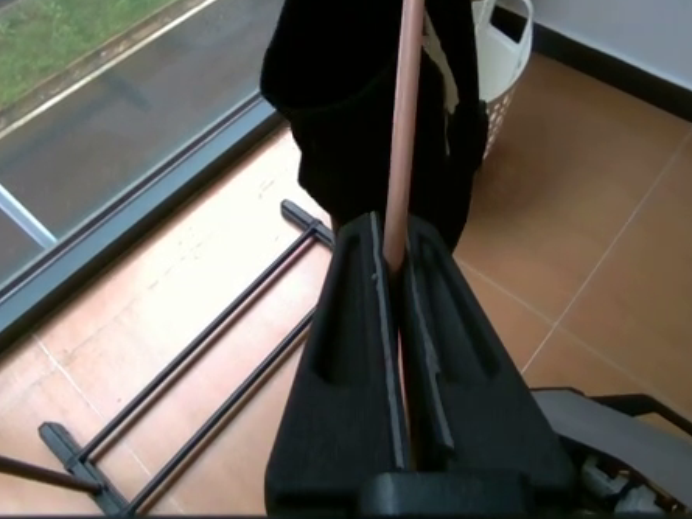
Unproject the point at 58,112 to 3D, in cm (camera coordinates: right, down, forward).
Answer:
(-63.0, -32.3, 111.2)

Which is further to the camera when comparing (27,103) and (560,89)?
(560,89)

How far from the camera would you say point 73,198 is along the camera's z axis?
4.210 feet

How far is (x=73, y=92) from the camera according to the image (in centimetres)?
111.2

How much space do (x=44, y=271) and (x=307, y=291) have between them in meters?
0.673

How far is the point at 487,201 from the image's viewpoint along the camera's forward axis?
1.361 metres

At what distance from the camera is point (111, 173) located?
1324 mm

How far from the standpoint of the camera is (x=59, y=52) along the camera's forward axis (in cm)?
103.4

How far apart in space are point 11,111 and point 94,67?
0.631 feet

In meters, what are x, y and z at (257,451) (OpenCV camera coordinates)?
(-0.199, 0.437, 1.158)

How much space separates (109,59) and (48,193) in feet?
1.168

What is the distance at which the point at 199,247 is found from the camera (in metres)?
1.411

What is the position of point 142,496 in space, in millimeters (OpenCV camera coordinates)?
(-440, 515, 1102)

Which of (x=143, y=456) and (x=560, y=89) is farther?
(x=560, y=89)

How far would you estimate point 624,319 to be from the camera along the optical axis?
1175mm

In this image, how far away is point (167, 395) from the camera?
4.006 feet

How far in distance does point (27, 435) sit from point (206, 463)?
1.413 feet

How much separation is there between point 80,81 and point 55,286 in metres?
0.509

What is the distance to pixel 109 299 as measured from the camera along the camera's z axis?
1.345m

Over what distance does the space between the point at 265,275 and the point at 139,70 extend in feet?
1.914
